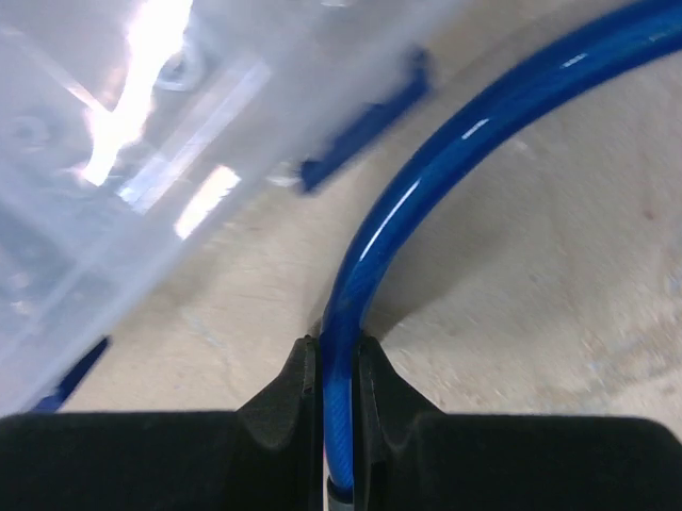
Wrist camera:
> Tell me which of point (464, 441) and point (569, 162) sits nearer to the lens.
Between point (569, 162) and point (464, 441), the nearer to the camera turns out to be point (464, 441).
> Compute the depth of point (589, 274) in camera coordinates. Give it in cm.
Point (589, 274) sits 12.6 cm from the camera.
> camera to point (292, 366) distance pls
Give it in cm.
In camera coordinates, point (292, 366) has a depth of 11.1 cm.
> Give the depth of point (494, 359) relative to the camera. Give it in cm.
The picture puts point (494, 359) at a depth of 14.8 cm.
> Report the depth value at point (603, 266). Give it in cm.
The range from the camera to point (603, 266) is 12.4 cm.
> Is distance camera to point (114, 187) smaller than 24 cm?
yes
